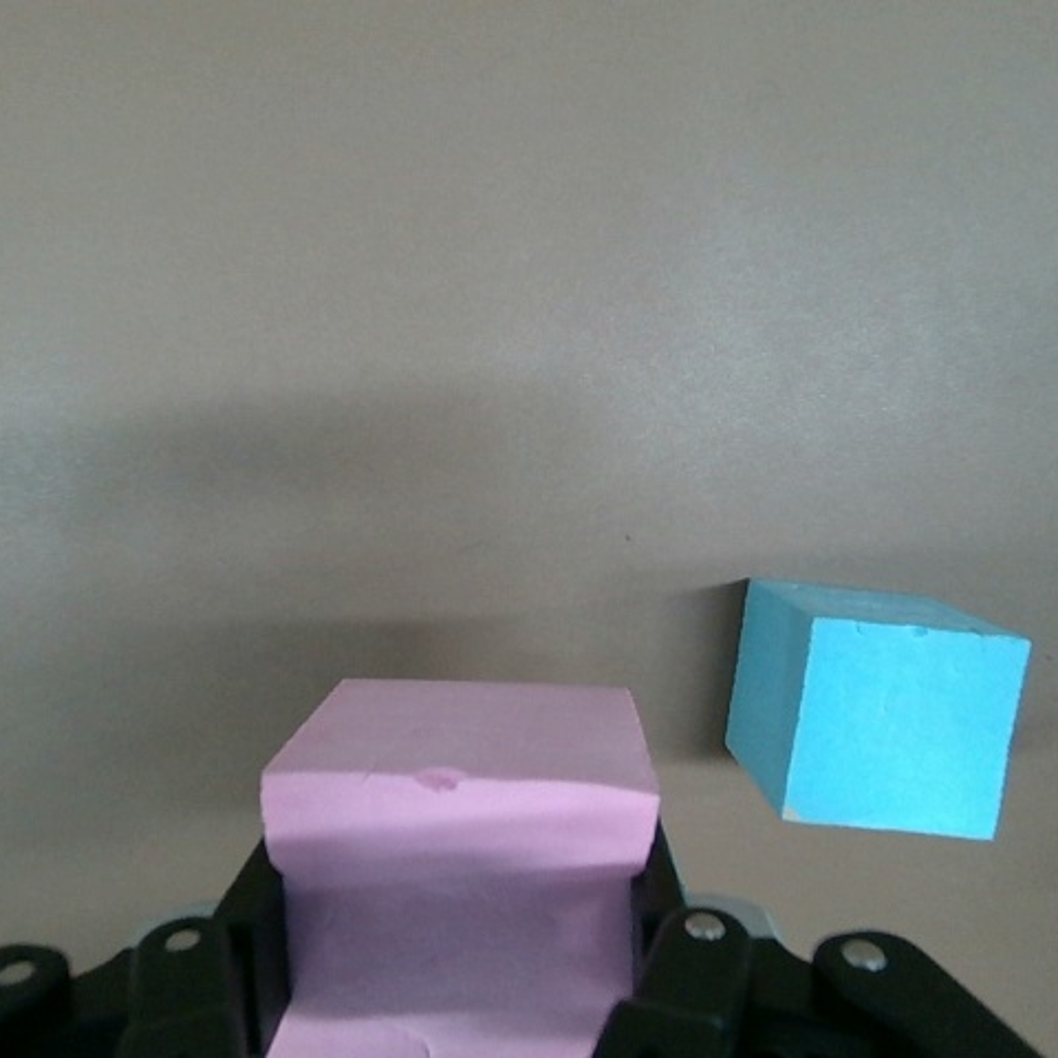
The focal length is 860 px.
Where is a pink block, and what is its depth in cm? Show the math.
Pixel: (461, 827)
Edges: (281, 869), (638, 869)
Apparent span = 638 - 281 = 357 px
Real span ≈ 5.6 cm
Distance from the camera = focal length × real span / apparent span = 860 × 5.6 / 357 = 13.5 cm
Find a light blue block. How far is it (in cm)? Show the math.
Pixel: (873, 710)
Edges: (735, 691), (1010, 730)
Apparent span = √((1010 - 735)² + (730 - 691)²) = 278 px
Real span ≈ 7.9 cm
Distance from the camera = focal length × real span / apparent span = 860 × 7.9 / 278 = 24.4 cm
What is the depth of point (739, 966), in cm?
10.6
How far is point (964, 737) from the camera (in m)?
0.233
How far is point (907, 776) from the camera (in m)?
0.234
